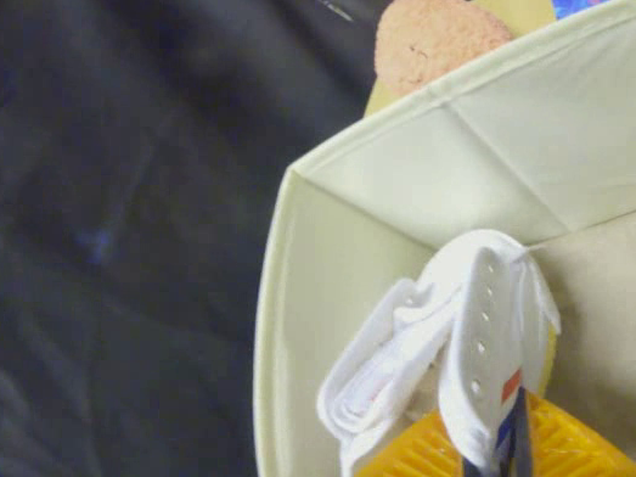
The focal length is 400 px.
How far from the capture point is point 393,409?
0.410ft

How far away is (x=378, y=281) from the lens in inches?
9.48

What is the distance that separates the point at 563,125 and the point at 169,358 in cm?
50.9

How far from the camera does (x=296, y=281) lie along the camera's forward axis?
0.689 feet

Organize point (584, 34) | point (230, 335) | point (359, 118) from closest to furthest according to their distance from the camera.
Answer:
point (584, 34), point (230, 335), point (359, 118)

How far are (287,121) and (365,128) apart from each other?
1.694ft

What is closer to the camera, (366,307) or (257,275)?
(366,307)

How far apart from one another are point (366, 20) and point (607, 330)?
788 mm

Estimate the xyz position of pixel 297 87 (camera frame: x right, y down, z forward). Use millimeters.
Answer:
(-60, -304, 685)

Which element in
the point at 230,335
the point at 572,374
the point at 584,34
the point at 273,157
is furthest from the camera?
the point at 273,157

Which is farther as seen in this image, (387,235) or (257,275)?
(257,275)

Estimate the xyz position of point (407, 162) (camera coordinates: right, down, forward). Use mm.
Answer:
(47, -47, 210)

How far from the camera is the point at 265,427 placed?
173 millimetres

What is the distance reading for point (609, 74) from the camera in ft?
0.40

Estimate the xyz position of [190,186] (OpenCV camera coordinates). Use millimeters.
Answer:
(-189, -80, 550)

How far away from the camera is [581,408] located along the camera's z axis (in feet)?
0.60

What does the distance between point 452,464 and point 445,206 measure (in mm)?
186

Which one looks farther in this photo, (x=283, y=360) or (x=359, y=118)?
(x=359, y=118)

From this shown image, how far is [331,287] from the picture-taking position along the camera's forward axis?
221mm

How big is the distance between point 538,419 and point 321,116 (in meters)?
0.70

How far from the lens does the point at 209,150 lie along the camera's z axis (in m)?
0.58

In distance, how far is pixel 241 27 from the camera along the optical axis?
0.60 metres

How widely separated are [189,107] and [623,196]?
0.57 m
